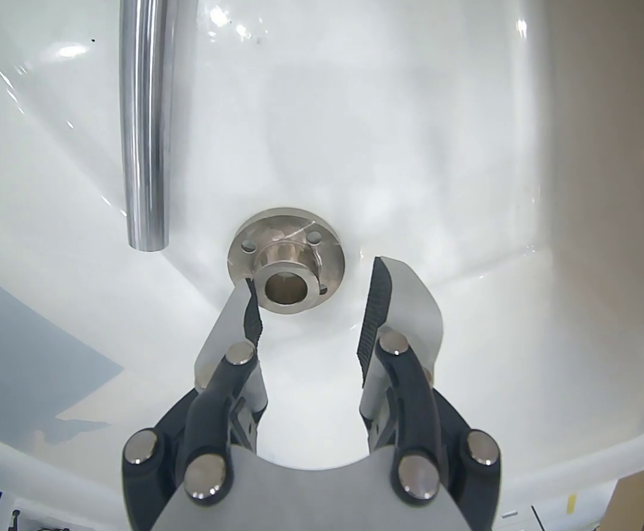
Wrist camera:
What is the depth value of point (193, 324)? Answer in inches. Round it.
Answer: It's roughly 7 in from the lens.
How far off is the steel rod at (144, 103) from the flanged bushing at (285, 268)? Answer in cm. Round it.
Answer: About 8 cm.
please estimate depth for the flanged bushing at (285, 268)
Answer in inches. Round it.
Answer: Roughly 5 in.
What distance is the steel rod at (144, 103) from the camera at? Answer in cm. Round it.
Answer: About 10 cm from the camera.
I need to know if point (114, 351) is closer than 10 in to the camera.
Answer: yes
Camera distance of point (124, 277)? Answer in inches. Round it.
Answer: Roughly 6 in from the viewpoint.
